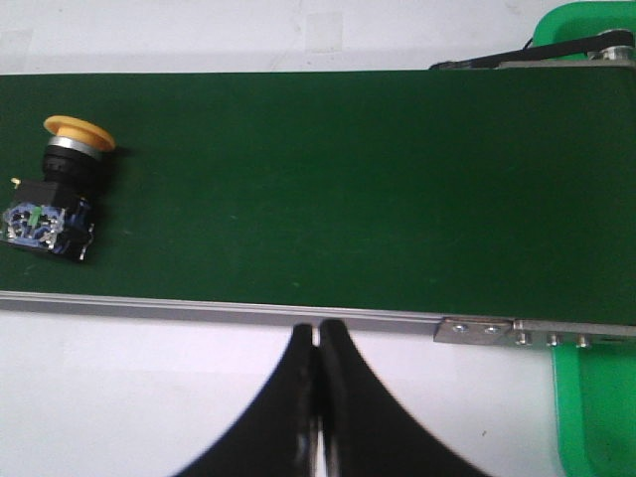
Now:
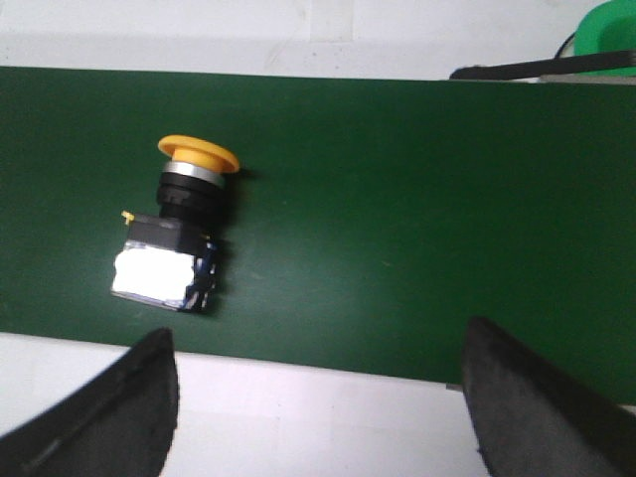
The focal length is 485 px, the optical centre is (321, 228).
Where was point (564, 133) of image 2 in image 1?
[524, 108]
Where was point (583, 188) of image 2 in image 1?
[542, 151]
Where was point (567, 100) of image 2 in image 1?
[525, 81]
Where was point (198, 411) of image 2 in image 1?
[212, 375]
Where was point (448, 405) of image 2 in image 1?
[438, 359]
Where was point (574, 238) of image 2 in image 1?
[536, 192]
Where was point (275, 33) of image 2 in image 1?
[274, 46]
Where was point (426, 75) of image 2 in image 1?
hidden
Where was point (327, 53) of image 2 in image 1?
[320, 61]
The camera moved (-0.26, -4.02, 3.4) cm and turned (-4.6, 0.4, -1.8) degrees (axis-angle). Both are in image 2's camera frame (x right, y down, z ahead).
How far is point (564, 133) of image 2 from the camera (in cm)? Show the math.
In image 1: (524, 108)
Lens distortion: small
With the camera's turn undone = (524, 108) rotated by (4.6, -0.4, 1.8) degrees = (529, 73)
Shift in y = 73 - 133 = -60 px
Pixels from centre = 73 - 228 = -155 px
Depth = (focal length * move down - pixels from centre * move ahead) / shift = (485 * (-4.02) - (-155) * 3.4) / (-60) = (-1949.7 - (-527)) / (-60) = -1422.7 / (-60) = 23.7 cm
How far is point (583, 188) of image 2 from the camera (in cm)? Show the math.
In image 1: (542, 151)
Lens distortion: small
With the camera's turn undone = (542, 151) rotated by (4.6, -0.4, 1.8) degrees = (544, 118)
Shift in y = 118 - 188 = -70 px
Pixels from centre = 118 - 228 = -110 px
Depth = (focal length * move down - pixels from centre * move ahead) / shift = (485 * (-4.02) - (-110) * 3.4) / (-70) = (-1949.7 - (-374)) / (-70) = -1575.7 / (-70) = 22.5 cm
